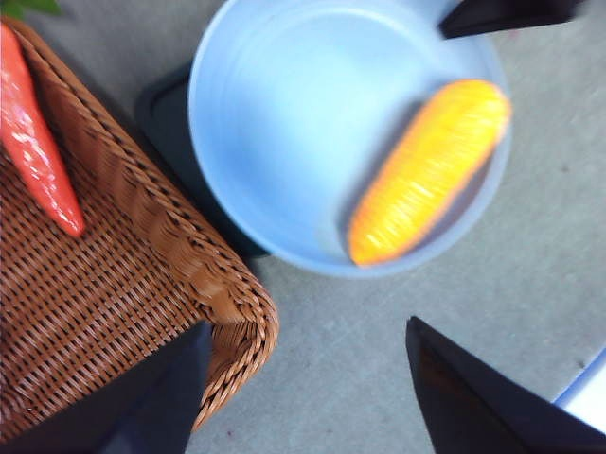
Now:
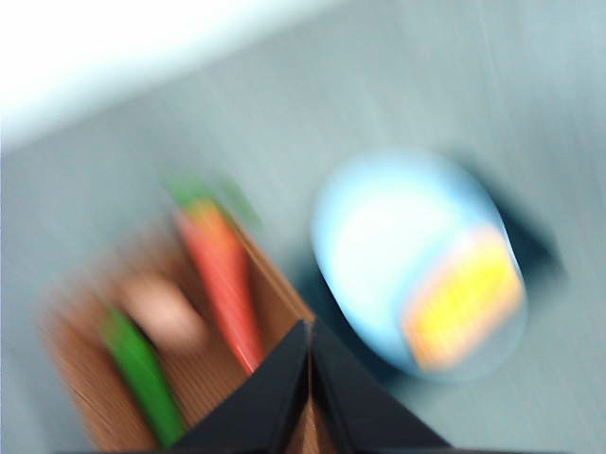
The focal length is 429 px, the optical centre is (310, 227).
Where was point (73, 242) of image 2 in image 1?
out of view
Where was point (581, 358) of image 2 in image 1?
[490, 201]
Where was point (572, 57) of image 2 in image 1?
out of view
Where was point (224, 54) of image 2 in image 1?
out of view
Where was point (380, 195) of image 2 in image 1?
out of view
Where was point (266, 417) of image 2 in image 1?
on the gripper
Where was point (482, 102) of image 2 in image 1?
out of view
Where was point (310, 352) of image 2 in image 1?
on the gripper
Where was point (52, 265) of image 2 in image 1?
out of view
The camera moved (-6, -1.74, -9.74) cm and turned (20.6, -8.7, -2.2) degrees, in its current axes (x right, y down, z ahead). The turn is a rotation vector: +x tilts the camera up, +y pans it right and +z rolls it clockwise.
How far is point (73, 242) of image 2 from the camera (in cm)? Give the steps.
Match in image 1: out of view, so can't triangulate
Depth: about 50.4 cm
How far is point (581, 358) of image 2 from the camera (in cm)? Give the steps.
Match in image 1: (490, 201)
Lens distortion: small
With the camera's turn undone = (490, 201) rotated by (-20.6, 8.7, 2.2) degrees = (583, 374)
Disparity in y = 374 - 358 = 16 px
Pixels from centre = 374 - 227 = 147 px
Depth = (focal length * move down - pixels from centre * move ahead) / disparity = (429 * (-1.74) - 147 * (-9.74)) / 16 = (-746.46 - (-1431.78)) / 16 = 685.32 / 16 = 42.8 cm
